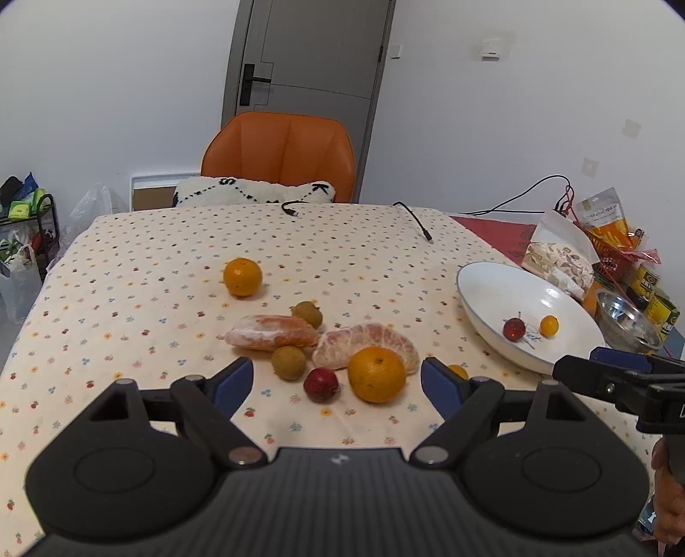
Depth comparison of point [500, 58] and point [455, 397]: the farther is point [500, 58].
The distance between the camera and point [277, 68] comes out to 136.4 cm.
Of point [447, 145] and point [525, 100], the more distant from the viewpoint is point [447, 145].
Point [587, 142] is at a depth of 67.4 cm.
The depth of point [385, 318] is 31.6 cm.
The distance of point [385, 318] from point [277, 68] is about 161.5 cm.
